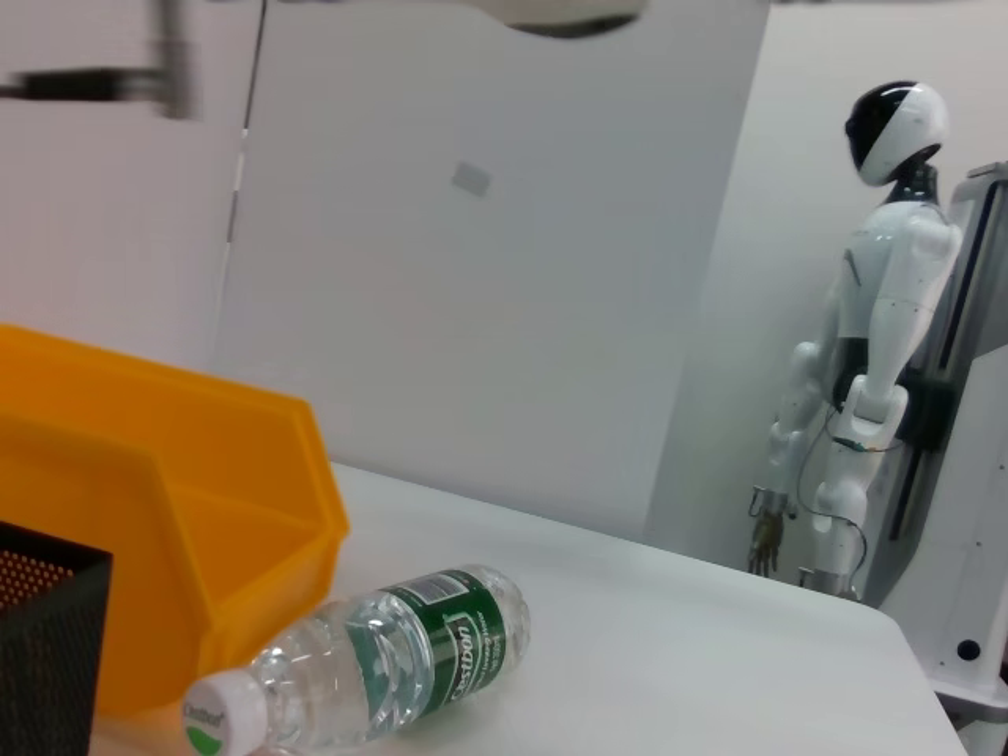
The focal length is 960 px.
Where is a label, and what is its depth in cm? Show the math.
Position in the image: (457, 610)
Endpoints: (435, 573), (469, 693)
Apparent size = √((469 − 435)² + (693 − 573)²) = 125 px
Actual size ≈ 5.7 cm
Distance from the camera = focal length × actual size / apparent size = 960 × 5.7 / 125 = 43.8 cm
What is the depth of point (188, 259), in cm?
78.5
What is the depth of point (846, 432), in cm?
175.9
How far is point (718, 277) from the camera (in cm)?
239.7
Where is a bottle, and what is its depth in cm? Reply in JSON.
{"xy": [397, 652], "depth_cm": 40.3}
